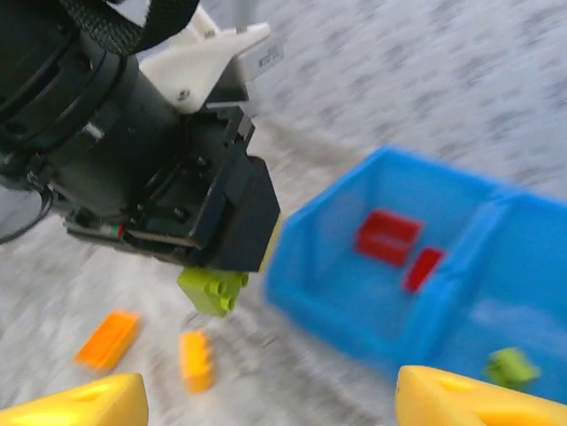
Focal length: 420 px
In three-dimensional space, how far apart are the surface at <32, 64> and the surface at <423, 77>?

62.6cm

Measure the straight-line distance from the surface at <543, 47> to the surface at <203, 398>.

57.0cm

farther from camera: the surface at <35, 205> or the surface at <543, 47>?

the surface at <35, 205>

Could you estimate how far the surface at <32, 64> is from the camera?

11.8cm

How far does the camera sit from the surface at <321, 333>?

40.3cm

